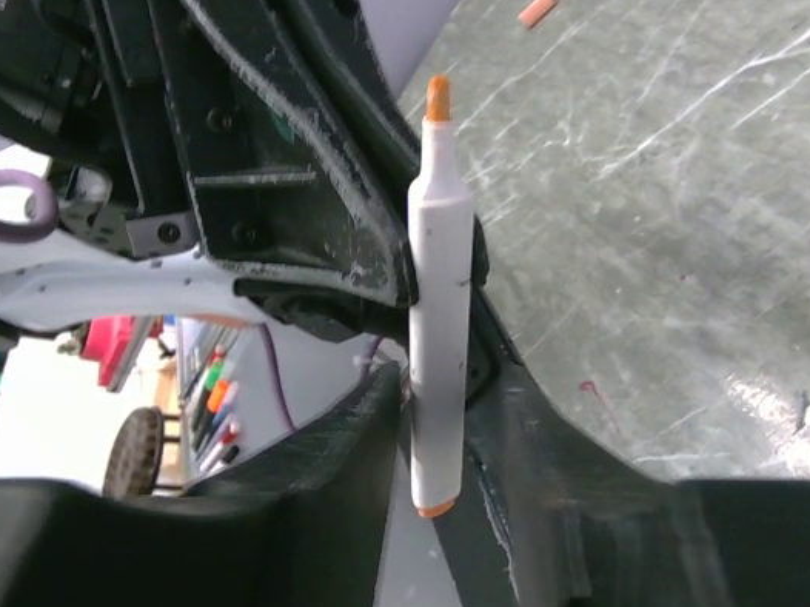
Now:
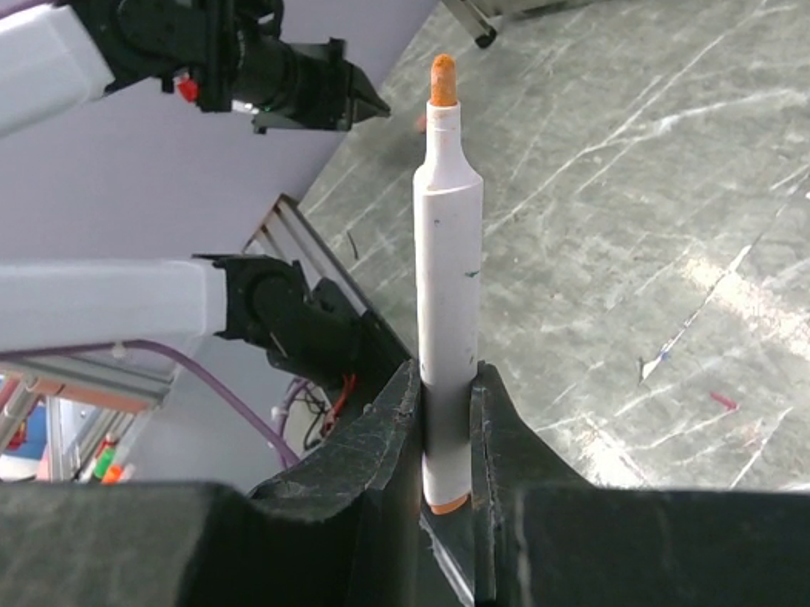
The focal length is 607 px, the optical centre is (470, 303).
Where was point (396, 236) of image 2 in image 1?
[492, 166]
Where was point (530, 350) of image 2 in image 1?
[646, 347]
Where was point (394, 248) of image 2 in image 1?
[490, 181]
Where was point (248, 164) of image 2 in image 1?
hidden
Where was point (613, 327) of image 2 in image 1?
[767, 339]
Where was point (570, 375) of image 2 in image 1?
[697, 394]
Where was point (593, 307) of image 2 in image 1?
[740, 304]
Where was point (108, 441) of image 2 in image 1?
[218, 353]
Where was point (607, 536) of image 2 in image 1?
on the gripper
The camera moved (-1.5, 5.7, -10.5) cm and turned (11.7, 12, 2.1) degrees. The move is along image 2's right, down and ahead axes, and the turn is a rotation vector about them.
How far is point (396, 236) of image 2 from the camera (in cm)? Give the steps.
Match in image 1: (492, 166)
Lens distortion: small
Corrected for the turn = (492, 166) rotated by (-11.7, -12, -2.1) degrees = (362, 293)
Parallax in y = 293 - 236 = 57 px
Pixels from centre = 293 - 303 = -10 px
Depth = (focal length · move down - pixels from centre · move ahead) / parallax = (607 · 5.7 - (-10) · (-10.5)) / 57 = (3459.9 - 105) / 57 = 3354.9 / 57 = 58.9 cm
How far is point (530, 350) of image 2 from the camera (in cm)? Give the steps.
Match in image 1: (646, 347)
Lens distortion: small
Corrected for the turn = (646, 347) rotated by (-11.7, -12, -2.1) degrees = (521, 467)
Parallax in y = 467 - 350 = 117 px
Pixels from centre = 467 - 303 = 164 px
Depth = (focal length · move down - pixels from centre · move ahead) / parallax = (607 · 5.7 - 164 · (-10.5)) / 117 = (3459.9 - (-1722)) / 117 = 5181.9 / 117 = 44.3 cm
